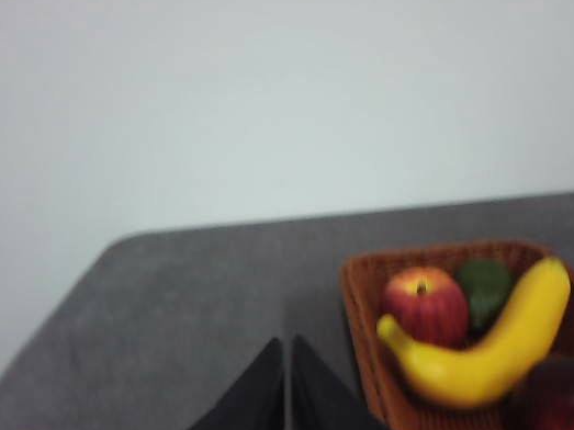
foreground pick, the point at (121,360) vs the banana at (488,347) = banana at (488,347)
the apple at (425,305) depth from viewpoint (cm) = 37.3
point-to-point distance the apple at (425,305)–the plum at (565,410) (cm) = 11.5
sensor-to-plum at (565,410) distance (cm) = 28.2
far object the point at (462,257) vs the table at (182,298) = table at (182,298)
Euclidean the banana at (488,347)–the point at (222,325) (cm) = 26.0
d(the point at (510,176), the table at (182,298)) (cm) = 51.9
